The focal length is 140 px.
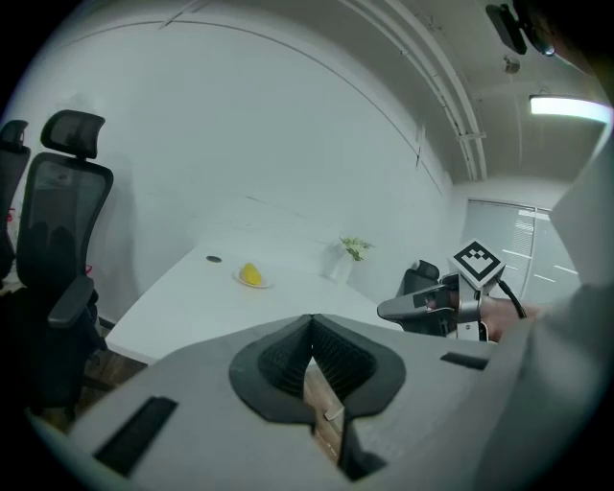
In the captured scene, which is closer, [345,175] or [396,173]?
[345,175]

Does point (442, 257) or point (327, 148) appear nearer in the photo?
point (327, 148)

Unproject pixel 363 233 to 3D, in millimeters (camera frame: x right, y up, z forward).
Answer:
(425, 86, 1085)

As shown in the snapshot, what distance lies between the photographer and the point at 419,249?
156.7 cm

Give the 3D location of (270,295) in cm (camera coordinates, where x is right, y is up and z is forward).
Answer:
(-13.4, -17.9, 48.0)

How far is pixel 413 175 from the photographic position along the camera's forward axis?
4.088 ft

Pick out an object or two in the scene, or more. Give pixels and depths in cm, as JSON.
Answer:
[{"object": "corn", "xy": [250, 276], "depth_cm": 51.5}, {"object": "small dark disc", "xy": [212, 259], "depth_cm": 57.3}]

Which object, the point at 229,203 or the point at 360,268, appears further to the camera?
the point at 360,268

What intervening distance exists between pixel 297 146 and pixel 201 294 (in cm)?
85.7

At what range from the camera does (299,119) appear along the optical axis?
71.2 cm

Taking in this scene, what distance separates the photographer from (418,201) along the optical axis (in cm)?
137.0

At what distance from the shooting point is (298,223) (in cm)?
85.4

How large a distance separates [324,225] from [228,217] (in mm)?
571

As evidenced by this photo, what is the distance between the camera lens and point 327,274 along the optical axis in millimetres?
1018

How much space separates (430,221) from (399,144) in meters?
1.098

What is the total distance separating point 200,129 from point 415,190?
1895 millimetres

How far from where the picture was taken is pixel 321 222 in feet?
2.995

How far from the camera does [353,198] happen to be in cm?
98.1
